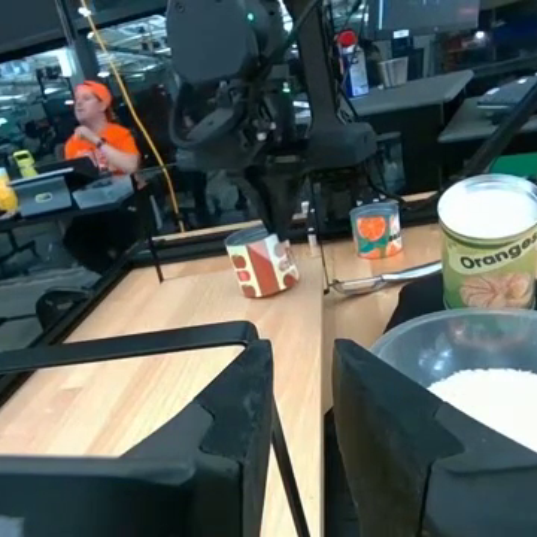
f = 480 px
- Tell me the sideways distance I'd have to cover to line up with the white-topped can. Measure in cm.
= right by 15.0
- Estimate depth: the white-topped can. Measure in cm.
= 32.8
